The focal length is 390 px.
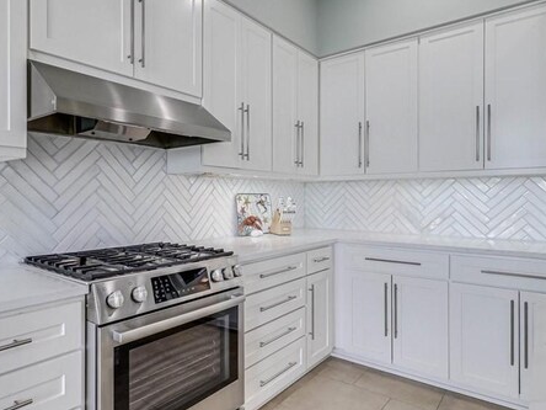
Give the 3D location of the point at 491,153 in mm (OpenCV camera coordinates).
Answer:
(1464, -350, 2733)

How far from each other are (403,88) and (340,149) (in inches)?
26.7

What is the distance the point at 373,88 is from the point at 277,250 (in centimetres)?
169

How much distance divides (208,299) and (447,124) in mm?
2171

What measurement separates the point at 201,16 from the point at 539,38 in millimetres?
2136

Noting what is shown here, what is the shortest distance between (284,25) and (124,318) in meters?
2.48

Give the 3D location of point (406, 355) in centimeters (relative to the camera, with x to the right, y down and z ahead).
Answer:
(92, 104, 277)

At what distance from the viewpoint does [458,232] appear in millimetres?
3130

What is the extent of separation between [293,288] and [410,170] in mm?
1313

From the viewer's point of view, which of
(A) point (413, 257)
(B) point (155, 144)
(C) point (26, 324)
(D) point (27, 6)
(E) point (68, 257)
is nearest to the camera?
(C) point (26, 324)

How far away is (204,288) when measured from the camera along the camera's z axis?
68.2 inches

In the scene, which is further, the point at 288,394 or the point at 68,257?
the point at 288,394

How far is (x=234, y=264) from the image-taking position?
6.33ft

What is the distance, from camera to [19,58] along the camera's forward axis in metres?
1.41

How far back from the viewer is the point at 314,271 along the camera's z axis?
2.75m

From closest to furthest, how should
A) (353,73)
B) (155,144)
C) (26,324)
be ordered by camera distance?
(26,324) → (155,144) → (353,73)

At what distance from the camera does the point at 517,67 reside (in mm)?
2653

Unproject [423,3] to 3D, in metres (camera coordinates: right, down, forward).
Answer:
(1.11, -1.50, 2.96)

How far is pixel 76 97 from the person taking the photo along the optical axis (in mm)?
1439

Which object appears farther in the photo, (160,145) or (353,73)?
(353,73)

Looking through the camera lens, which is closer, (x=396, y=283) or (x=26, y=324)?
(x=26, y=324)

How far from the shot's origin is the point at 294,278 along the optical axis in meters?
2.53

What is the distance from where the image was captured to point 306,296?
2.68 m
